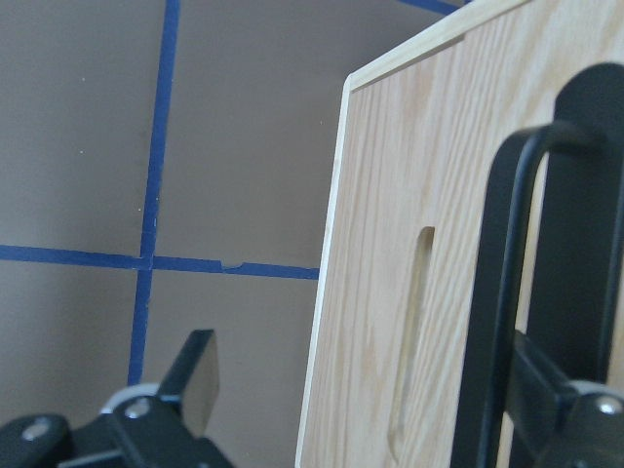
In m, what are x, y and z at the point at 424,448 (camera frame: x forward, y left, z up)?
(0.216, -0.050, -0.102)

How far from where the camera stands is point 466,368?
5.51 inches

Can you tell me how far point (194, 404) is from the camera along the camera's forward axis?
0.119m

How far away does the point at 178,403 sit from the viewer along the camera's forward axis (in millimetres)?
108

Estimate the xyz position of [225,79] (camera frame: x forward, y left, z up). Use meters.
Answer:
(0.332, 0.069, 0.111)

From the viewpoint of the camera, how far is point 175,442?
3.34 inches

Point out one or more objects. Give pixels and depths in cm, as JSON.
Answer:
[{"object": "handle", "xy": [497, 293], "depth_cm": 13.0}]

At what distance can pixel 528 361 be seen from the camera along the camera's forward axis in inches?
4.78

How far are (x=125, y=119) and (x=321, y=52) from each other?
0.502ft

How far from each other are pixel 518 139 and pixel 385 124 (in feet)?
0.524

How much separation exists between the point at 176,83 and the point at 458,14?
0.196 meters

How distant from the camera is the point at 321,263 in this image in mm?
369

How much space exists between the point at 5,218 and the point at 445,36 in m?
0.293

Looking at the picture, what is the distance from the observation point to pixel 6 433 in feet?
0.306

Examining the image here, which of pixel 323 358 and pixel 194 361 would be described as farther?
pixel 323 358

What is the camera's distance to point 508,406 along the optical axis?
13.1cm

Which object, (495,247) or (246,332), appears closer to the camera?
(495,247)

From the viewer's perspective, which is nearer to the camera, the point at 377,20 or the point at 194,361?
the point at 194,361
